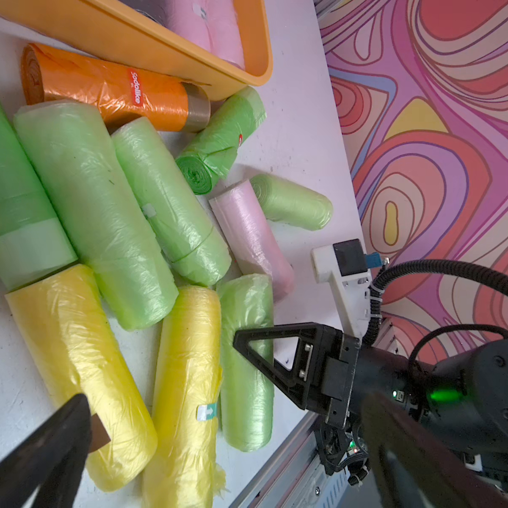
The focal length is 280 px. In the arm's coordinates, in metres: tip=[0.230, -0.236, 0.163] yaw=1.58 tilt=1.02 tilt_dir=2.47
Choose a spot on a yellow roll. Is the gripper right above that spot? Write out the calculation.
Yellow roll: at (88, 361)
Where the gripper would land: (93, 375)
Offset right in the image ≈ -0.004 m
Offset up in the image ≈ 0.008 m
Image right, in the arm's axes = (cos(yaw), sin(yaw)) = (cos(1.58), sin(1.58)) = (-0.009, 1.000)
Image up, in the arm's axes = (-sin(yaw), cos(yaw)) = (-1.000, -0.009)
Move = offset right × image right + offset up × image up = -0.004 × (-0.009, 1.000) + 0.008 × (-1.000, -0.009) = (-0.008, -0.004) m
Goal = tip + move = (0.230, -0.236) + (-0.008, -0.004) = (0.222, -0.240) m
Distance to move = √((-0.008)² + (-0.004)²) = 0.009 m
Lined up (within 0.02 m)? 0.009 < 0.02, so yes
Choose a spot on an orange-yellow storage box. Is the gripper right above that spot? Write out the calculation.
Orange-yellow storage box: at (123, 39)
Where the gripper would land: (93, 375)
Offset right in the image ≈ -0.008 m, ignoring height (the point only appears right of the landing spot because of the viewpoint)
Offset up in the image ≈ 0.218 m
Image right, in the arm's axes = (cos(yaw), sin(yaw)) = (cos(1.58), sin(1.58)) = (-0.009, 1.000)
Image up, in the arm's axes = (-sin(yaw), cos(yaw)) = (-1.000, -0.009)
Move = offset right × image right + offset up × image up = -0.008 × (-0.009, 1.000) + 0.218 × (-1.000, -0.009) = (-0.218, -0.010) m
Goal = tip + move = (0.230, -0.236) + (-0.218, -0.010) = (0.012, -0.246) m
Distance to move = √((-0.218)² + (-0.010)²) = 0.218 m
Lined up (within 0.02 m)? 0.218 ≥ 0.02, so no
